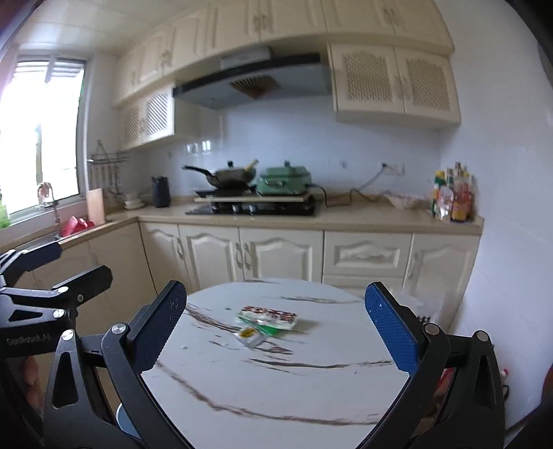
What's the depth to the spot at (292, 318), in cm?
41.8 centimetres
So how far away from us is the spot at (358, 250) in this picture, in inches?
34.5 inches
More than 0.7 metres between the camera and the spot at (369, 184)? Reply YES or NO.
YES
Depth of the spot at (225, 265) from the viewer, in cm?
111.2 centimetres
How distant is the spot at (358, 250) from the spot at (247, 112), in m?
1.208 metres
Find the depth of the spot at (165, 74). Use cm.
106.6 centimetres
